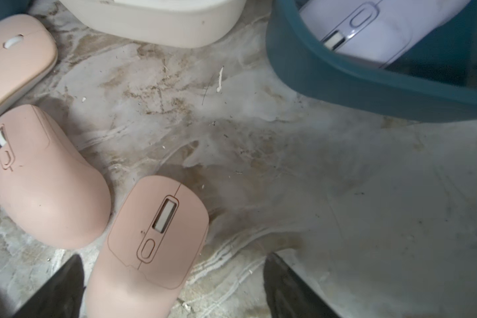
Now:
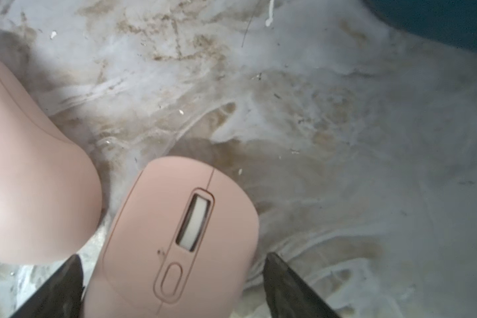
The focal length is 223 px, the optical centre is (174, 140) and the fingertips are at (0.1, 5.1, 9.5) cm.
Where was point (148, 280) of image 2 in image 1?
[133, 249]
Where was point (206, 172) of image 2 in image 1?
[175, 185]
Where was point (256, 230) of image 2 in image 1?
[206, 221]
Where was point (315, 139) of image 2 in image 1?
[252, 164]
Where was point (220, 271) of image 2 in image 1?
[180, 246]
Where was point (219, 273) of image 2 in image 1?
[180, 248]
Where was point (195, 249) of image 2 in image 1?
[164, 231]
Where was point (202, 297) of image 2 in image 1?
[168, 261]
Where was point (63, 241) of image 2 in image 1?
[86, 231]
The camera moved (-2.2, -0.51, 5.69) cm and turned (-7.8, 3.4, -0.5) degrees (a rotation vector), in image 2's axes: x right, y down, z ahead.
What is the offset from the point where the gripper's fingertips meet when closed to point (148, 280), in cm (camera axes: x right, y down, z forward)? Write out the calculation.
Same point in image 1: (133, 249)
Lens distortion: small
Without the rotation = (133, 249) rotated by (7.8, -3.4, 0.5) degrees = (121, 214)
Parallax in y = 214 - 280 = -66 px
Pixels from centre = 214 - 140 = 74 px
Depth = (focal length × move down - pixels from centre × move ahead) / parallax = (223 × (-0.51) - 74 × 5.69) / (-66) = (-113.73 - 421.06) / (-66) = -534.79 / (-66) = 8.1 cm
Right of the camera ≈ -1.0 cm
Down from the camera ≈ 4.8 cm
From the fingertips = (right, down, depth) - fingertips = (-1.0, 4.8, 8.1) - (0.1, 5.1, 9.5) = (-1.1, -0.3, -1.4) cm
Between the fingers? yes
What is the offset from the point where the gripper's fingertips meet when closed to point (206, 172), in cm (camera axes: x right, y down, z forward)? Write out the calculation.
Same point in image 1: (175, 185)
Lens distortion: small
Without the rotation = (175, 185) rotated by (7.8, -3.4, 0.5) degrees = (162, 154)
Parallax in x = 162 - 206 = -44 px
Pixels from centre = 162 - 174 = -12 px
Depth = (focal length × move right - pixels from centre × move ahead) / parallax = (223 × (-2.2) - (-12) × 5.69) / (-44) = (-490.6 - (-68.28)) / (-44) = -422.32 / (-44) = 9.6 cm
Right of the camera = (x - centre x) × depth / focal length = (206 - 174) × 9.6 / 223 = 1.4 cm
Down from the camera = (y - centre y) × depth / focal length = (172 - 140) × 9.6 / 223 = 1.4 cm
From the fingertips = (right, down, depth) - fingertips = (1.4, 1.4, 9.6) - (0.1, 5.1, 9.5) = (1.3, -3.7, 0.1) cm
Between the fingers? no
